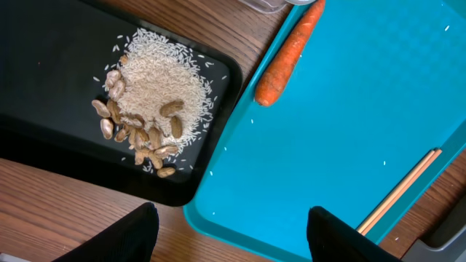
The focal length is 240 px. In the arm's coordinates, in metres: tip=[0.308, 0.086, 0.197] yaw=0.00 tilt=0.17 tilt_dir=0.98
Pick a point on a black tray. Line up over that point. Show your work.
Black tray: pixel (59, 35)
Going straight down, the gripper lands at: (217, 108)
Offset right in the picture ≈ -0.164 m
Offset up in the picture ≈ 0.080 m
Picture right, in the arm's axes = (cos(yaw), sin(yaw)) = (cos(0.00), sin(0.00)) = (1.000, 0.000)
Picture up, in the arm's axes = (-sin(yaw), cos(yaw)) = (0.000, 1.000)
Move = offset right × picture right + offset up × picture up = -0.164 × (1.000, 0.000) + 0.080 × (0.000, 1.000) = (-0.164, 0.080) m
Target = tip + move = (0.308, 0.086) + (-0.164, 0.080) = (0.144, 0.166) m
Distance to move = √((-0.164)² + 0.080²) = 0.182 m
Already lined up (within 0.02 m)? 0.182 ≥ 0.02, so no
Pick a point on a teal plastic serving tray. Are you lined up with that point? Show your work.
Teal plastic serving tray: pixel (322, 150)
Going straight down, the gripper lands at: (217, 108)
Offset right in the picture ≈ 0.140 m
Offset up in the picture ≈ -0.059 m
Picture right, in the arm's axes = (cos(yaw), sin(yaw)) = (cos(0.00), sin(0.00)) = (1.000, 0.000)
Picture up, in the arm's axes = (-sin(yaw), cos(yaw)) = (0.000, 1.000)
Move = offset right × picture right + offset up × picture up = 0.140 × (1.000, 0.000) + (-0.059) × (0.000, 1.000) = (0.140, -0.059) m
Target = tip + move = (0.308, 0.086) + (0.140, -0.059) = (0.448, 0.027) m
Distance to move = √(0.140² + (-0.059)²) = 0.152 m
Lined up (within 0.02 m)? 0.152 ≥ 0.02, so no
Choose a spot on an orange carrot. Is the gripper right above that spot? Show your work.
Orange carrot: pixel (275, 76)
Going straight down, the gripper lands at: (217, 108)
Offset right in the picture ≈ 0.063 m
Offset up in the picture ≈ 0.039 m
Picture right, in the arm's axes = (cos(yaw), sin(yaw)) = (cos(0.00), sin(0.00)) = (1.000, 0.000)
Picture up, in the arm's axes = (-sin(yaw), cos(yaw)) = (0.000, 1.000)
Move = offset right × picture right + offset up × picture up = 0.063 × (1.000, 0.000) + 0.039 × (0.000, 1.000) = (0.063, 0.039) m
Target = tip + move = (0.308, 0.086) + (0.063, 0.039) = (0.371, 0.125) m
Distance to move = √(0.063² + 0.039²) = 0.074 m
Lined up (within 0.02 m)? 0.074 ≥ 0.02, so no
